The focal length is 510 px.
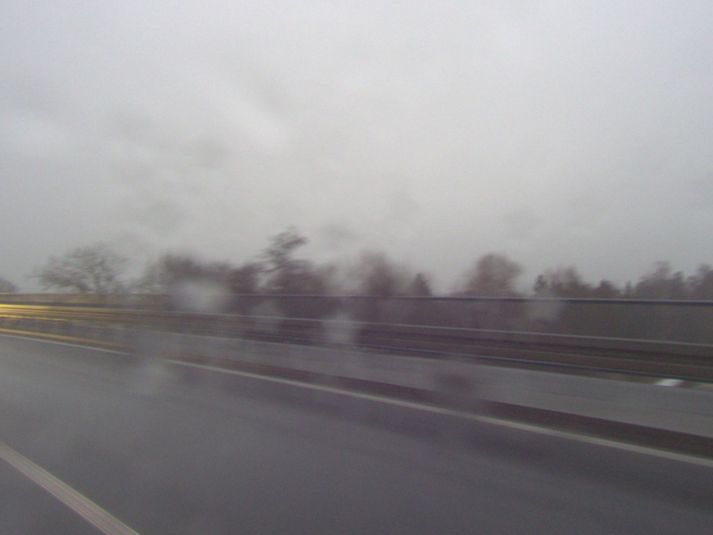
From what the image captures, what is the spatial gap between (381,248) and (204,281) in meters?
33.6

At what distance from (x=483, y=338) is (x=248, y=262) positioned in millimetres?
27694

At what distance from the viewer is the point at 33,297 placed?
1897cm

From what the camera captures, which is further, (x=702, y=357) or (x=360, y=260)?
(x=360, y=260)

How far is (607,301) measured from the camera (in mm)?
6260

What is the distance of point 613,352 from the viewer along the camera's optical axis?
5022 millimetres

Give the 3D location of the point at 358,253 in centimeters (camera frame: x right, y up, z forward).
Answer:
(16, 98, 3610)

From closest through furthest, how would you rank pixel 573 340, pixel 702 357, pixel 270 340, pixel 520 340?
pixel 702 357 → pixel 573 340 → pixel 520 340 → pixel 270 340

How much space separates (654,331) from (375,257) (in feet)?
98.1

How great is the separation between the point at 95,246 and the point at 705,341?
62.6 m

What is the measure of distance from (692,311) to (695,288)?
10.6 inches

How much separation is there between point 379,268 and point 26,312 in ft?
76.3

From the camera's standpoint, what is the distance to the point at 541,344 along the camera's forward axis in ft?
18.1

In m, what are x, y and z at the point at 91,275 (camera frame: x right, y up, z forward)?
(-28.61, -0.84, 55.92)

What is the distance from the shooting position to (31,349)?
1103cm

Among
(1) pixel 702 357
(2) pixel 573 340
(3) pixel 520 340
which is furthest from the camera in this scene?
(3) pixel 520 340

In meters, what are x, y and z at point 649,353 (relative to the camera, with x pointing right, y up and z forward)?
(2.85, -0.81, 4.86)

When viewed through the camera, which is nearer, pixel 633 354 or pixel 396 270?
pixel 633 354

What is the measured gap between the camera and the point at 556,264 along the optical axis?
6.78 meters

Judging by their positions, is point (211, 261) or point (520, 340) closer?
point (520, 340)

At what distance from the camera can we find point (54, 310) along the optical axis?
14.7 metres

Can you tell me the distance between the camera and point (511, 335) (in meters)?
5.78

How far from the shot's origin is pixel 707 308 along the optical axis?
5576mm
